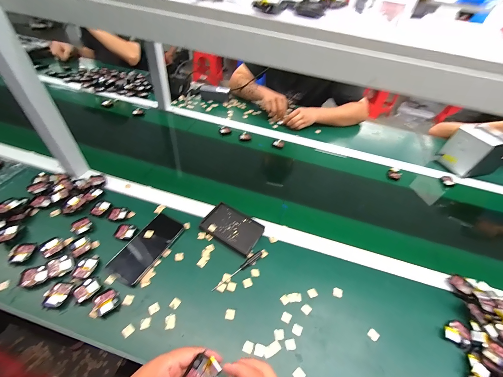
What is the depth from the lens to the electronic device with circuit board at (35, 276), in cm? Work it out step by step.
Edge pixels: (18, 282), (48, 275)
True size parallel to the image plane ~ 5.9 cm
Size in the image = sqrt((48 - 18)**2 + (282 - 275)**2) = 31 px
Focal length ~ 220 px
Depth = focal length * true size / size in the image = 220 * 5.9 / 31 = 41.9 cm
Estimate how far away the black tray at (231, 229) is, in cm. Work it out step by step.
Edge pixels: (208, 213), (256, 243)
True size parallel to the image plane ~ 13.9 cm
Size in the image = sqrt((256 - 208)**2 + (243 - 213)**2) = 57 px
Depth = focal length * true size / size in the image = 220 * 13.9 / 57 = 53.6 cm
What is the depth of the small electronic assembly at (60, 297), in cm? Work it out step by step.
Edge pixels: (69, 283), (45, 307)
True size parallel to the image plane ~ 6.4 cm
Size in the image = sqrt((69 - 45)**2 + (307 - 283)**2) = 34 px
Depth = focal length * true size / size in the image = 220 * 6.4 / 34 = 41.4 cm
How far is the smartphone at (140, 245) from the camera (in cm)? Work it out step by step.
Edge pixels: (171, 218), (117, 278)
True size parallel to the image plane ~ 18.0 cm
Size in the image = sqrt((171 - 117)**2 + (278 - 218)**2) = 81 px
Depth = focal length * true size / size in the image = 220 * 18.0 / 81 = 48.9 cm
